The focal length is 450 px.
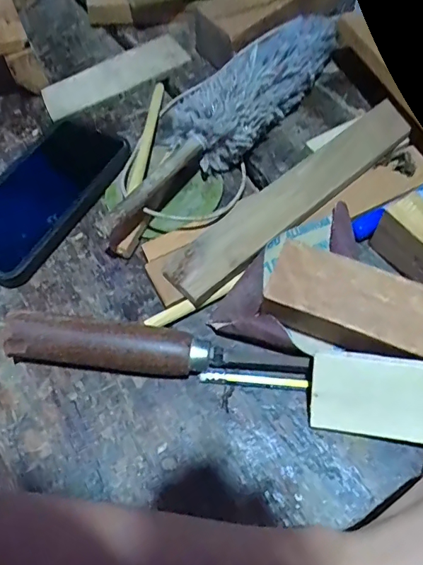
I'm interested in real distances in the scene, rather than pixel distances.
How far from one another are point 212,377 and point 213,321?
41mm

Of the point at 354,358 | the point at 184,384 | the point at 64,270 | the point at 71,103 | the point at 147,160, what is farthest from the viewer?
the point at 71,103

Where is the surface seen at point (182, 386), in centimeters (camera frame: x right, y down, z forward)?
(-1.9, 7.1, 30.7)

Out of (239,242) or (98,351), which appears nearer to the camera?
(98,351)

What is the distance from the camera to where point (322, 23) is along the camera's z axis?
0.44 meters

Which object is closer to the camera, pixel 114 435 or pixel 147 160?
pixel 114 435

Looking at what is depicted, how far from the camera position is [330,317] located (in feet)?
0.93

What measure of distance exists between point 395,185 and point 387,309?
0.524 feet

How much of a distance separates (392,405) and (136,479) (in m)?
0.16

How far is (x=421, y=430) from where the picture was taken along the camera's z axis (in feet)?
0.88

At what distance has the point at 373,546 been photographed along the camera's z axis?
209 millimetres

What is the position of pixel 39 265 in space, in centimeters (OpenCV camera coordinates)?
(-13.5, -1.4, 35.6)

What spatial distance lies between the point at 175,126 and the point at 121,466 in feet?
0.87

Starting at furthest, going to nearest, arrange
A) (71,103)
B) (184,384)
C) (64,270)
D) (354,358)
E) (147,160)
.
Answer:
(71,103), (147,160), (64,270), (184,384), (354,358)

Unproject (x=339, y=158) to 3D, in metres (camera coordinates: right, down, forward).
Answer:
(0.106, -0.103, 0.373)

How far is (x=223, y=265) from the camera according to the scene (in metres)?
0.32

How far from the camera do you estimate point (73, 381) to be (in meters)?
0.31

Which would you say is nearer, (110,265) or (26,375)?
(26,375)

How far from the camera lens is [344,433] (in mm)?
286

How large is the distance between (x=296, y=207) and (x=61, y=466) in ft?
0.80

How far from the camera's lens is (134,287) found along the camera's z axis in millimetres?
346

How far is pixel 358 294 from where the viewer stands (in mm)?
285

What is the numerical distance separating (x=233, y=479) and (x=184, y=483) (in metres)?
0.03
